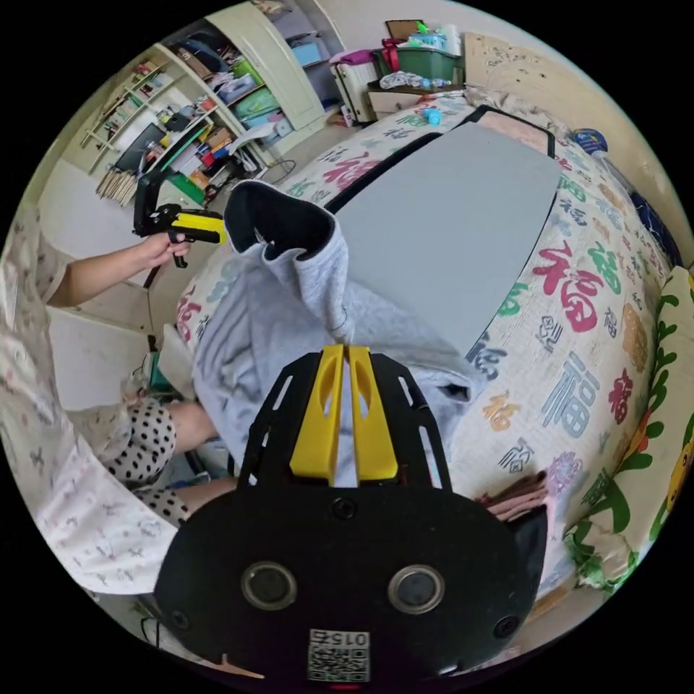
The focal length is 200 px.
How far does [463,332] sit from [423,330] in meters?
0.075

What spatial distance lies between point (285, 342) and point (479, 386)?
0.395m

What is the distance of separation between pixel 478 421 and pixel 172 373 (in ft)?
3.983

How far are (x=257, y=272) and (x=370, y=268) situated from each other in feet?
1.065

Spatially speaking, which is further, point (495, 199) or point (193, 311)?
point (193, 311)

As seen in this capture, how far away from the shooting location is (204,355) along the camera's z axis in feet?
1.722

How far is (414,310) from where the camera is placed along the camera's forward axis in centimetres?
37.0

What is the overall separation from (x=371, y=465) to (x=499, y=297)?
42.2 centimetres

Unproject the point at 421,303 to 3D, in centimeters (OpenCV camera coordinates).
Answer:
(13.8, -9.5, 36.9)

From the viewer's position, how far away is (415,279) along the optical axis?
37.9 cm

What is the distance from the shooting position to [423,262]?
0.380 meters

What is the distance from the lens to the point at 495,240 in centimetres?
34.7

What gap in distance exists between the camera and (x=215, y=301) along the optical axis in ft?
1.869

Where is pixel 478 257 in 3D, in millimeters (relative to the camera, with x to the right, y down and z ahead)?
(272, -201, 352)

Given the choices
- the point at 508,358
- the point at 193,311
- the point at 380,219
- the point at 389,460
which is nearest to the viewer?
the point at 389,460

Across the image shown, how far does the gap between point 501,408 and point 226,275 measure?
82.2cm

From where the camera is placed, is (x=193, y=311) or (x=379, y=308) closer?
(x=379, y=308)

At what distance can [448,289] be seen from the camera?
0.359 meters

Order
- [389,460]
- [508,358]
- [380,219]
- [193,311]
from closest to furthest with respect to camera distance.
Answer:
1. [389,460]
2. [508,358]
3. [380,219]
4. [193,311]

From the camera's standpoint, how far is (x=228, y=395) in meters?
0.435

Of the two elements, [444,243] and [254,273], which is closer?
[444,243]

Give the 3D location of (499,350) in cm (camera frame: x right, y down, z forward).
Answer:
(28.1, -0.4, 32.2)

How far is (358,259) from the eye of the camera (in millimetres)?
422
